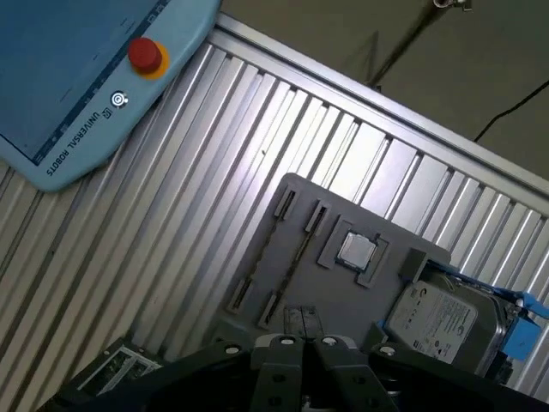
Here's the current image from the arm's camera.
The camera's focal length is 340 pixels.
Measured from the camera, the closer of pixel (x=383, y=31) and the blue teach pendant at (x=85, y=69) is the blue teach pendant at (x=85, y=69).
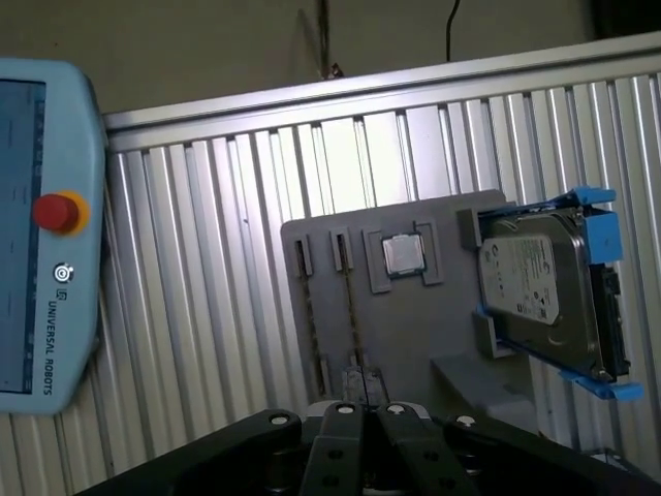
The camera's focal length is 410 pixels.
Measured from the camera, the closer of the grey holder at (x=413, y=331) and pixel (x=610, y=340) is pixel (x=610, y=340).
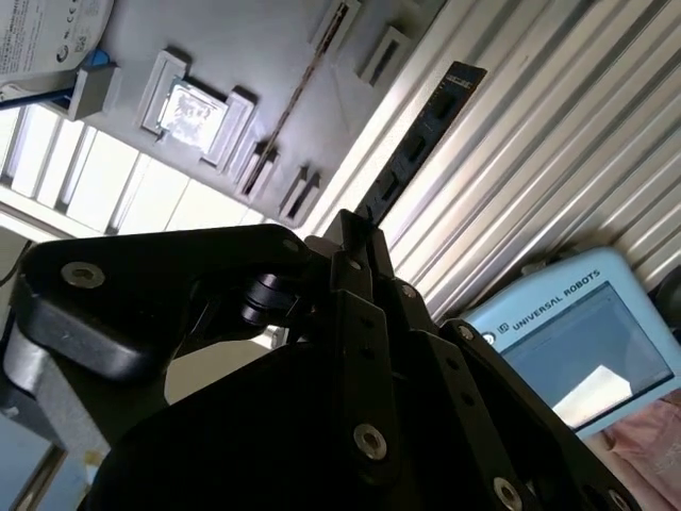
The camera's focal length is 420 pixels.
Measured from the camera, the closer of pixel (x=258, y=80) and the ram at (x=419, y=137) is the ram at (x=419, y=137).
